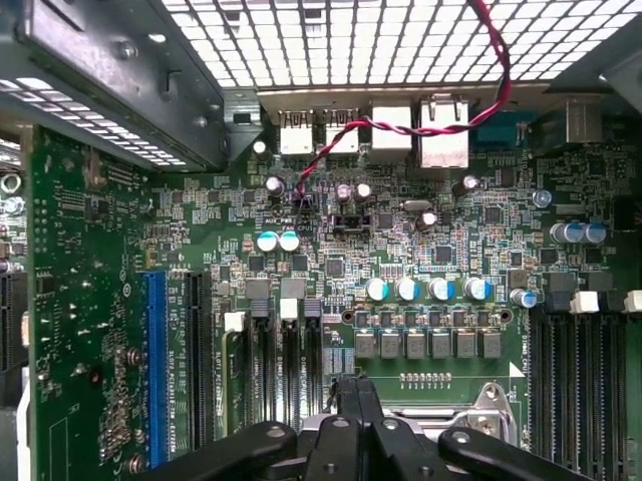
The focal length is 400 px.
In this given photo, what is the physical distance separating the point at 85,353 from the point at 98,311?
14 mm

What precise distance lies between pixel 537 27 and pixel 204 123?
0.110 metres

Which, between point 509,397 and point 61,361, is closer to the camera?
point 61,361

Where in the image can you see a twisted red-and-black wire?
[405,129]

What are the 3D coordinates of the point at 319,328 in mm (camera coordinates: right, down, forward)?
(0, 32, 160)

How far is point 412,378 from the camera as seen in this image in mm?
168

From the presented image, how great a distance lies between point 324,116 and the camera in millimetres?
157

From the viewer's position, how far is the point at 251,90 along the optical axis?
0.136 metres

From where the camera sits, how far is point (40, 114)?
0.312 ft

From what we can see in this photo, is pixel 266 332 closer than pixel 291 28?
No

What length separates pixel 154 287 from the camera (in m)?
0.162

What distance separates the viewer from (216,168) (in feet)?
0.547

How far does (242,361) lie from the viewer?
0.525 feet

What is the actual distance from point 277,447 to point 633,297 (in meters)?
0.142

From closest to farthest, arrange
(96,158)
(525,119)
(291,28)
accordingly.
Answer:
(291,28), (96,158), (525,119)

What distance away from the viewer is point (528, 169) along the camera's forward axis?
16.7 cm

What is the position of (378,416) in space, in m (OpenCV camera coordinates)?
(0.018, 0.051, 0.120)

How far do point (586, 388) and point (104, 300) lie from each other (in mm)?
189
